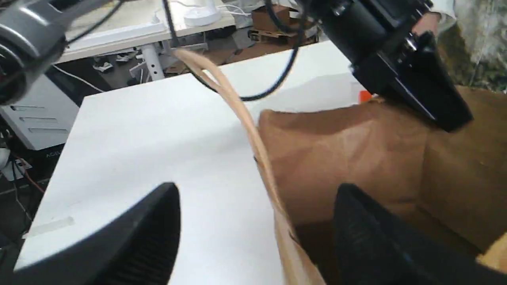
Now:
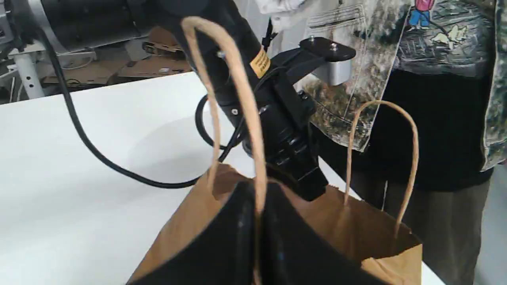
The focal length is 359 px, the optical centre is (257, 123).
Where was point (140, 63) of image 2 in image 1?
[245, 50]
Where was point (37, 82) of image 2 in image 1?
[159, 70]
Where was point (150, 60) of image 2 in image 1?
[255, 47]
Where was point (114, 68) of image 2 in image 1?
[223, 57]
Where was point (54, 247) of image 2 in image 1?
hidden
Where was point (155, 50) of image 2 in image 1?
[259, 37]
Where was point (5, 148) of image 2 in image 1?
[135, 120]
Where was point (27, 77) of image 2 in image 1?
[152, 65]
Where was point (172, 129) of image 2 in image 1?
[273, 102]
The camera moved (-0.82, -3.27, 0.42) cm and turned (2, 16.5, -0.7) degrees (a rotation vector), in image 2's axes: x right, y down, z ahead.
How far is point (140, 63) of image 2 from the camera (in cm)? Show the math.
In image 1: (245, 50)
Lens distortion: small
With the camera's turn undone = (245, 50) rotated by (-2, -16.5, 0.7) degrees = (139, 59)
Disparity in y = 59 − 63 = -4 px, too small to triangulate
Depth by eye ≈ 287.5 cm
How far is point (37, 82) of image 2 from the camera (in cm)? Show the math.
In image 1: (159, 70)
Lens distortion: small
With the camera's turn undone = (159, 70) rotated by (-2, -16.5, 0.7) degrees = (36, 75)
Disparity in y = 75 − 82 = -7 px, too small to triangulate
Depth by eye ≈ 136.4 cm
